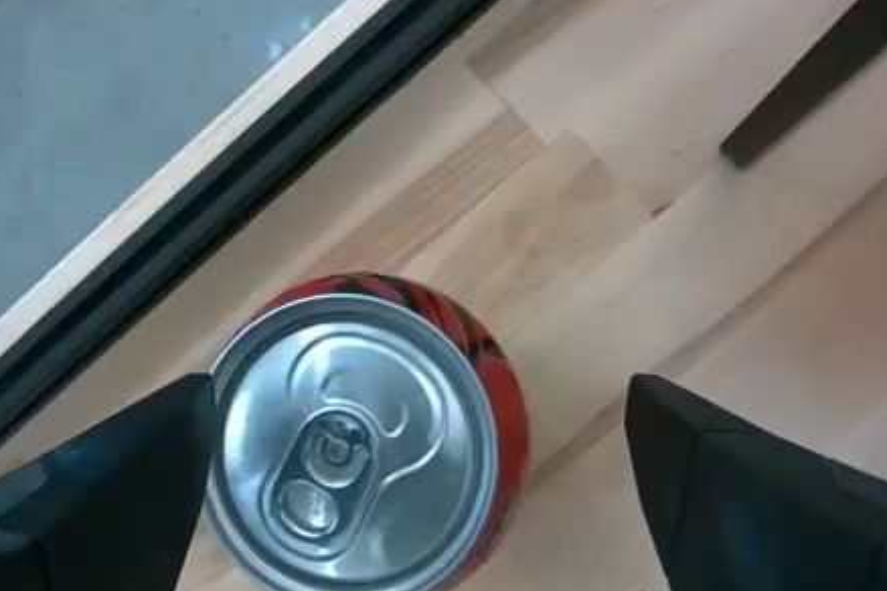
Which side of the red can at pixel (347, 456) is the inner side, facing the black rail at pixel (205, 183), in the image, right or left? Left.
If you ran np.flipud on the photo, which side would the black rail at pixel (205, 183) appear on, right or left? Left.
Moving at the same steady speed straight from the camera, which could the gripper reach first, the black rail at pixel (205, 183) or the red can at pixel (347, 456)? The red can.
